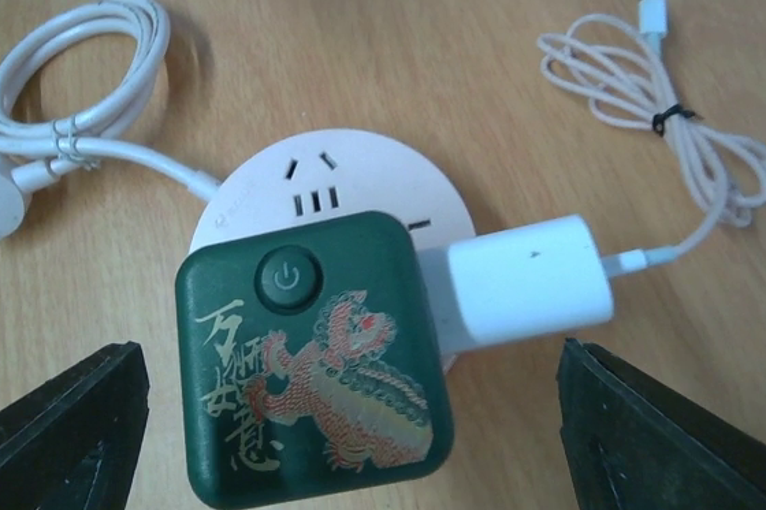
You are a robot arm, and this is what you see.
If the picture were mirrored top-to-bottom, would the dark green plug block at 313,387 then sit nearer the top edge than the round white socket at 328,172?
yes

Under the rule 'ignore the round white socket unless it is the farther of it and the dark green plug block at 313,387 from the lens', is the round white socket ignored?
no

